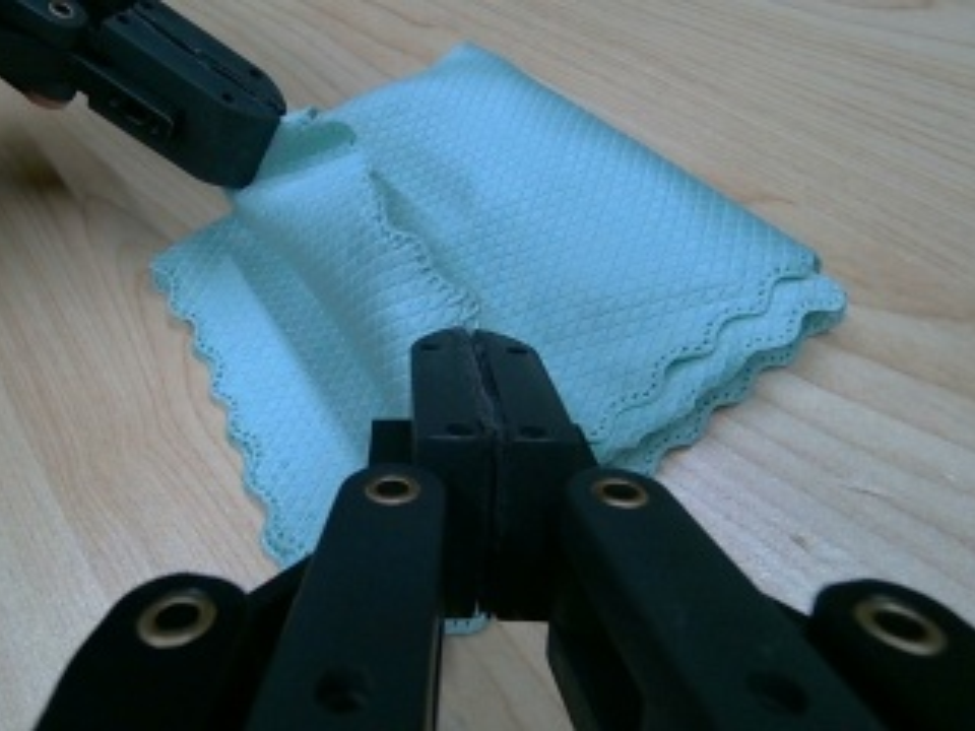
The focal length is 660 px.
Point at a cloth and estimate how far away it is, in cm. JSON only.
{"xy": [449, 205], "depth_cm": 16.2}
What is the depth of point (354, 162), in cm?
15.9
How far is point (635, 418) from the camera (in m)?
0.114
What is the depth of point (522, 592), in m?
0.079
